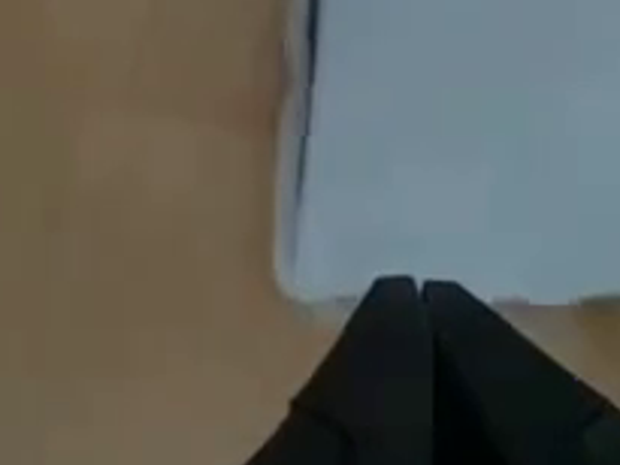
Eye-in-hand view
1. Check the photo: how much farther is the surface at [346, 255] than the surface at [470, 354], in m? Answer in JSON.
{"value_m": 0.066}
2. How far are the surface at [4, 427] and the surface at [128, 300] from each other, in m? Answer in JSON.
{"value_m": 0.029}
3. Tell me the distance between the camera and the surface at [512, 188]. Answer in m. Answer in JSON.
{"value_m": 0.148}
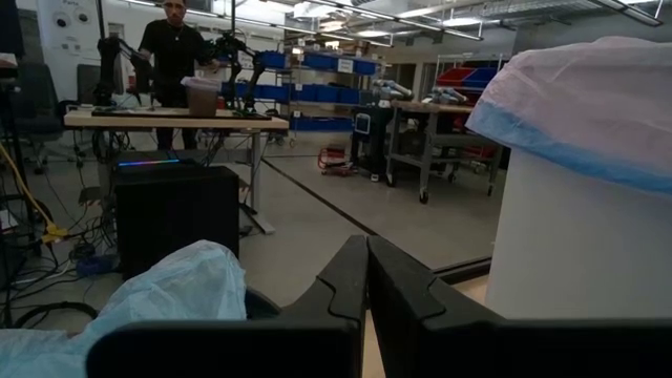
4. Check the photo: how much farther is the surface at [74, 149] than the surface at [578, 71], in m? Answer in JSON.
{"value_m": 3.457}
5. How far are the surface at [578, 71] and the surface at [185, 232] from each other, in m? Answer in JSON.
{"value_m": 1.882}
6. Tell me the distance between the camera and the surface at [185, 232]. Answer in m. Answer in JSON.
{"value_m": 1.807}
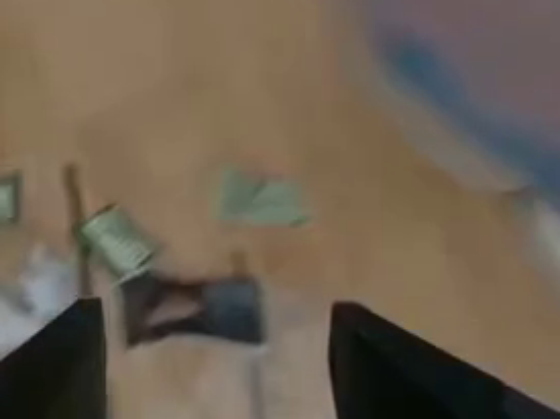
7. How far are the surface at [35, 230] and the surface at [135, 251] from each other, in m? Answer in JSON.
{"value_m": 0.070}
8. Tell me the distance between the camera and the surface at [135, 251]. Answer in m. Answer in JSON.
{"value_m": 0.413}
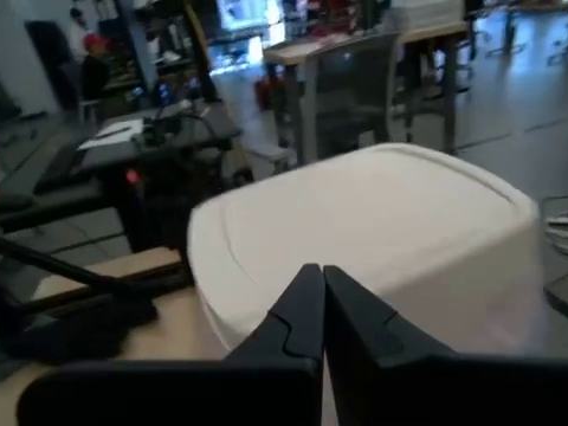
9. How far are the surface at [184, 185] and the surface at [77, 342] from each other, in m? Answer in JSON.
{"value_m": 0.317}
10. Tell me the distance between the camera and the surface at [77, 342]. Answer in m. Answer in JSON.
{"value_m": 0.627}
